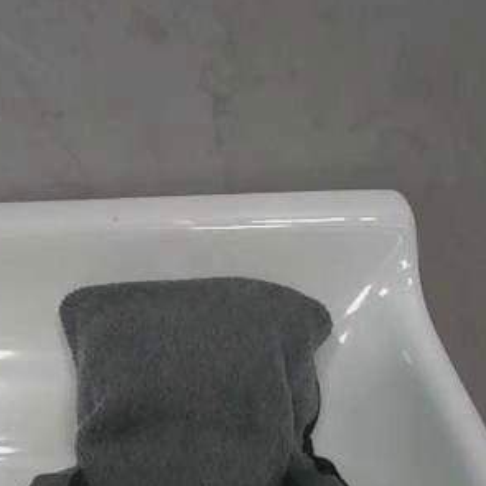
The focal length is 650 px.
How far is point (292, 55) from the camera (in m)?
0.240
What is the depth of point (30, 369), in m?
0.269
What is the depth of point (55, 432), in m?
0.263
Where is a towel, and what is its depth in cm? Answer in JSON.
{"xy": [195, 368], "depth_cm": 20.3}
